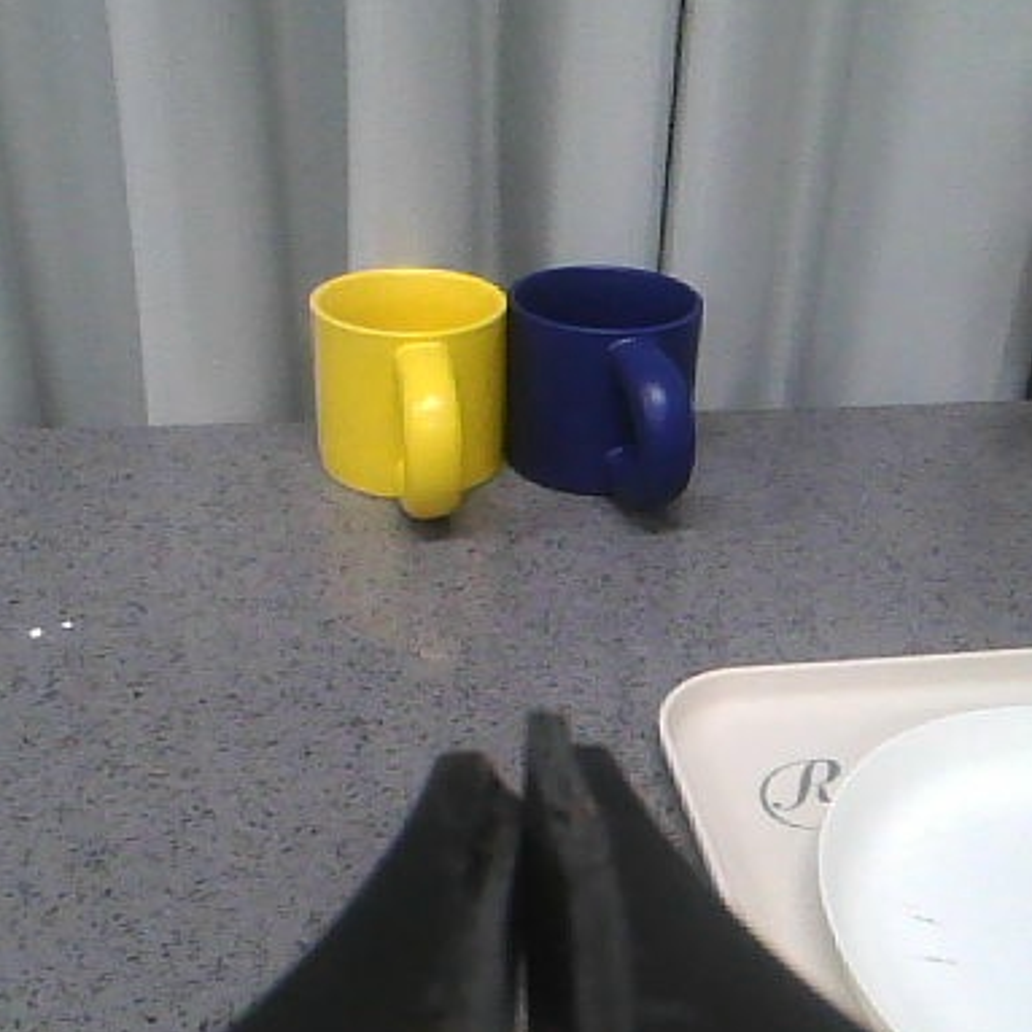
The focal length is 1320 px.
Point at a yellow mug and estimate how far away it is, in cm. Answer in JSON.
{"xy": [402, 338], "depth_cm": 55.9}
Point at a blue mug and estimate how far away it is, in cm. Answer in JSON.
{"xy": [602, 338], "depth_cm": 56.6}
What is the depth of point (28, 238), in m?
0.64
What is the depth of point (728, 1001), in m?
0.08
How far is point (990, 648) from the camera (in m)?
0.50
